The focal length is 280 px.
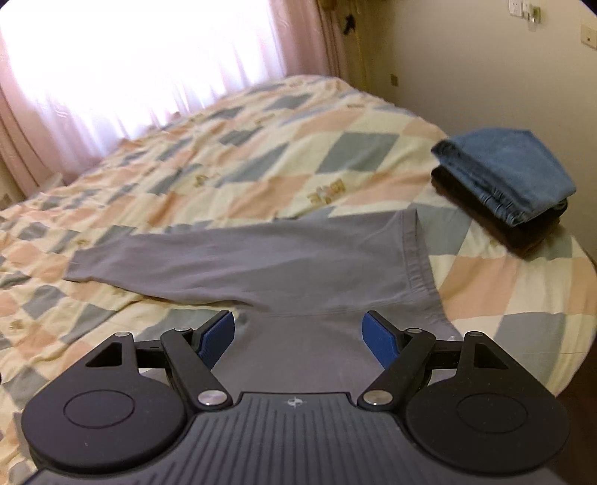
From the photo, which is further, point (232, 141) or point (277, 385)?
point (232, 141)

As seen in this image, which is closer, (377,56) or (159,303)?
(159,303)

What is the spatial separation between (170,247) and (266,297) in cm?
28.1

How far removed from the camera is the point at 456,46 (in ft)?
3.422

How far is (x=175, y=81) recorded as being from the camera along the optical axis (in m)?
1.421

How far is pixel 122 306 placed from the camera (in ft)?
1.537

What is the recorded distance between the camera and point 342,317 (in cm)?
36.7

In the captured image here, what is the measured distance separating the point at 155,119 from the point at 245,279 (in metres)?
1.713

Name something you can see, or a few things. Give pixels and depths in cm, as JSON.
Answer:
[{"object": "garment", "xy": [298, 261], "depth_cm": 44.7}]

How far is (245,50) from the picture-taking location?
1.460 meters

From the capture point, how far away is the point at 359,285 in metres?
0.400

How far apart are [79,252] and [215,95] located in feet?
4.731

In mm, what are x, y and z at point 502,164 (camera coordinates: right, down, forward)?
(350, -152, 360)

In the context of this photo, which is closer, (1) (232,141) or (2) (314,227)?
(2) (314,227)

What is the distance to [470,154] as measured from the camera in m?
0.390

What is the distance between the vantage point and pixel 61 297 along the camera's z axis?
0.530 metres

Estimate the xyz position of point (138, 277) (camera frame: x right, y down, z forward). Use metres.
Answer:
(-0.323, 0.048, 0.505)

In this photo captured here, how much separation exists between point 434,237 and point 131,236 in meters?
0.654
